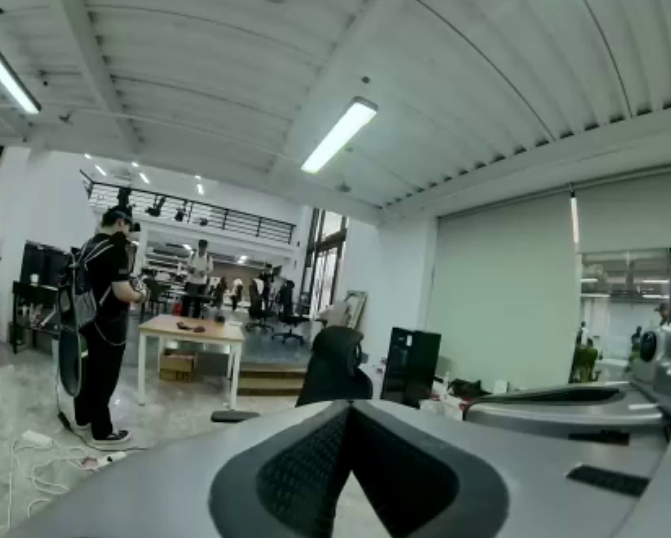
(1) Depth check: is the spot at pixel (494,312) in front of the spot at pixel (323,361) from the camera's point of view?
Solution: No.
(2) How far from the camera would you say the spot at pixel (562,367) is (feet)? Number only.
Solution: 5
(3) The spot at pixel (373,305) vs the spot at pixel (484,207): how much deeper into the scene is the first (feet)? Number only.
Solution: 4
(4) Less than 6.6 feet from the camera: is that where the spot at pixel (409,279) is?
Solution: No.
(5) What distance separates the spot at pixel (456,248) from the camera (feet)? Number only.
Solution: 10
